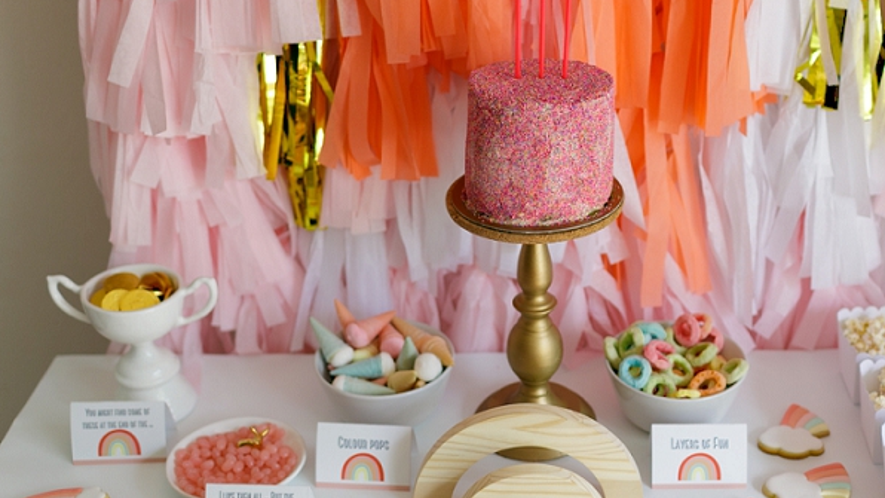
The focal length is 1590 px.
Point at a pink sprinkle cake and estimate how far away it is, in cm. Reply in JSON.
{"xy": [539, 143], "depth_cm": 162.9}
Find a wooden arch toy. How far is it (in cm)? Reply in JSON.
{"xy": [520, 436], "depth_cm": 171.9}
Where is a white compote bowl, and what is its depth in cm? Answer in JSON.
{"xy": [141, 335], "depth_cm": 183.9}
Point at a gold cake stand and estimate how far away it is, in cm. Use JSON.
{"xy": [532, 302], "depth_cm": 179.9}
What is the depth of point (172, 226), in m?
1.932
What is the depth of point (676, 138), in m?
1.895
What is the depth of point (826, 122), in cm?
189.9
